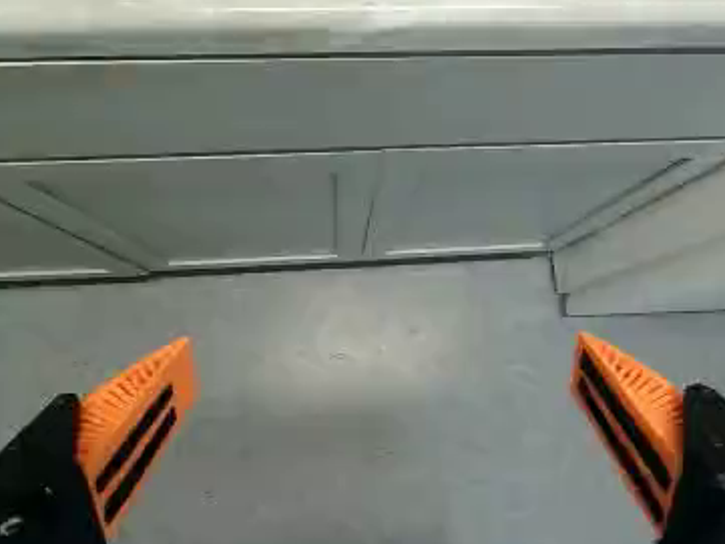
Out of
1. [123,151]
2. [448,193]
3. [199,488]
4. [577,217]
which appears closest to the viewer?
[123,151]

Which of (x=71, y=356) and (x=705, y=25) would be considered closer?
(x=705, y=25)

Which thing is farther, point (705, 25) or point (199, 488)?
point (199, 488)

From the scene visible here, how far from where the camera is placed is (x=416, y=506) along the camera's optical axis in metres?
1.047

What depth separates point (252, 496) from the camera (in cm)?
103.9

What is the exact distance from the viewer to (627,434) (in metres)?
0.143

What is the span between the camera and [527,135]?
486mm

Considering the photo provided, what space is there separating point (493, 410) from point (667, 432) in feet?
3.352

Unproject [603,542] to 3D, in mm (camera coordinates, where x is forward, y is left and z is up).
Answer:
(1043, -513, -573)

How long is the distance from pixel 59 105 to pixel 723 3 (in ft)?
1.667

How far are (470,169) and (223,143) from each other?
0.940ft

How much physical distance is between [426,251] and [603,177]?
0.450 metres

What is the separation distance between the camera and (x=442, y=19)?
0.313 metres

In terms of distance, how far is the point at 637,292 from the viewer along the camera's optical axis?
2.795 feet

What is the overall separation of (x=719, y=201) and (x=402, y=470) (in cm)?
78.3

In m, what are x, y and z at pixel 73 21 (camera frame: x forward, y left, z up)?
(0.302, 0.186, 0.162)

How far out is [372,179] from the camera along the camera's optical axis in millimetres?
587

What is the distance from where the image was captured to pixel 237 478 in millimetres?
1044

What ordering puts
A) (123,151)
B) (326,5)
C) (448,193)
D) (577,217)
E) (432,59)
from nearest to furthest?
1. (326,5)
2. (432,59)
3. (123,151)
4. (448,193)
5. (577,217)

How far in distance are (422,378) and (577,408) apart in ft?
1.170

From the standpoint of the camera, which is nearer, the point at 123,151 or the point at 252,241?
the point at 123,151

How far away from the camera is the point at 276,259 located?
1.015 meters

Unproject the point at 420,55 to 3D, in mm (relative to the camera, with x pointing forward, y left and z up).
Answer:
(340, -43, 160)
